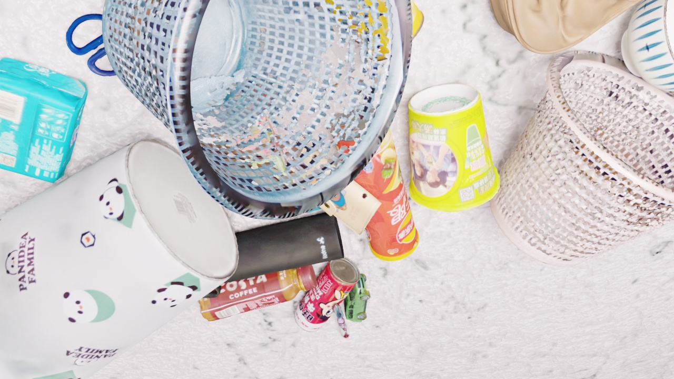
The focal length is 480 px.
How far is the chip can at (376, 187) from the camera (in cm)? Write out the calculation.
Opposite edges: (391, 133), (325, 210)
Real size across the line of sight ≈ 13.1 cm
Size in the image = √((391 − 325)² + (210 − 133)²) = 101 px
Distance = focal length × real size ÷ size in the image = 480 × 13.1 ÷ 101 = 62.3 cm
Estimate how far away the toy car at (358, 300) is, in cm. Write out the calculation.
Opposite edges: (361, 273), (353, 321)
Real size across the line of sight ≈ 7.9 cm
Size in the image = √((361 − 353)² + (321 − 273)²) = 49 px
Distance = focal length × real size ÷ size in the image = 480 × 7.9 ÷ 49 = 77.4 cm
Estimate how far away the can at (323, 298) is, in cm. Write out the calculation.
Opposite edges: (351, 261), (301, 327)
Real size across the line of sight ≈ 13.2 cm
Size in the image = √((351 − 301)² + (327 − 261)²) = 83 px
Distance = focal length × real size ÷ size in the image = 480 × 13.2 ÷ 83 = 76.3 cm
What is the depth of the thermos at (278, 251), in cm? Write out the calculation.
Opposite edges: (227, 280), (343, 255)
Real size across the line of sight ≈ 16.8 cm
Size in the image = √((343 − 227)² + (280 − 255)²) = 119 px
Distance = focal length × real size ÷ size in the image = 480 × 16.8 ÷ 119 = 67.8 cm
